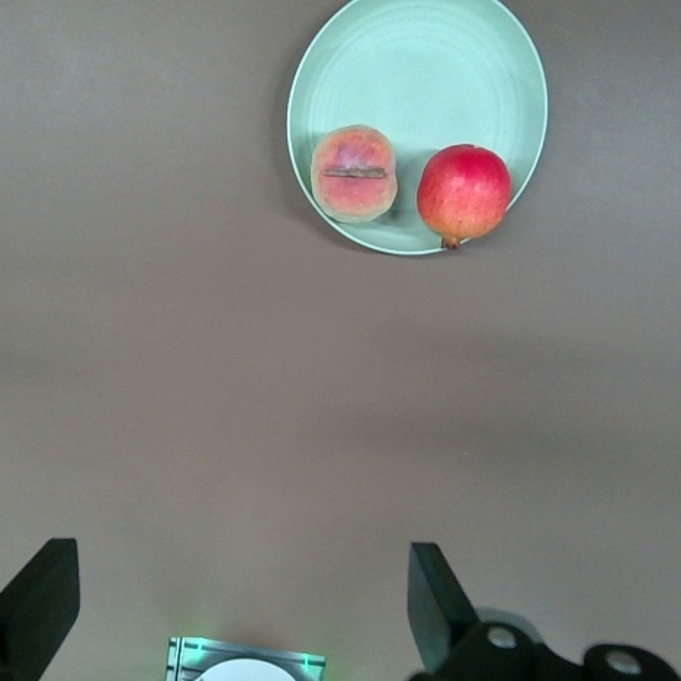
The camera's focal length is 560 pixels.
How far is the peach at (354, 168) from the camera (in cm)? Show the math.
Physical size ≈ 7.9 cm
Edges: (354, 125), (354, 221)
Size in pixels = 221 - 125 = 96 px
Distance = focal length × physical size / size in pixels = 560 × 7.9 / 96 = 46.1 cm
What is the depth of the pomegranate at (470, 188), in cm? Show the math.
Physical size ≈ 7.8 cm
Edges: (420, 214), (507, 170)
Size in pixels = √((507 - 420)² + (214 - 170)²) = 97 px
Distance = focal length × physical size / size in pixels = 560 × 7.8 / 97 = 45.0 cm
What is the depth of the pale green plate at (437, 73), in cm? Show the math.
Physical size ≈ 22.7 cm
Edges: (288, 127), (545, 127)
Size in pixels = 545 - 288 = 257 px
Distance = focal length × physical size / size in pixels = 560 × 22.7 / 257 = 49.5 cm
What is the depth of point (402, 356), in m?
0.57
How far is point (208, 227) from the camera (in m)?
0.54
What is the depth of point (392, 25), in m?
0.48
